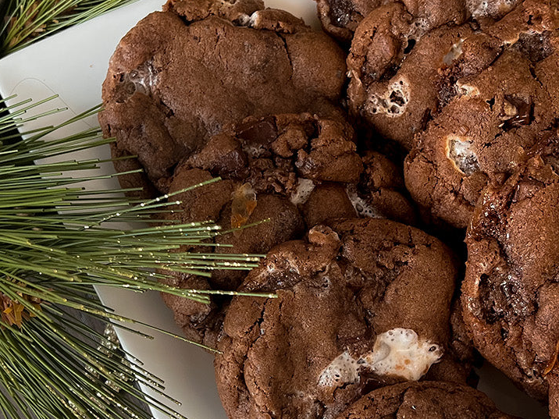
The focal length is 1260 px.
the melted marshmallow on cookie located at (384, 359) depth: 0.353 m
the melted marshmallow on cookie located at (384, 359) major axis length: 0.035 m
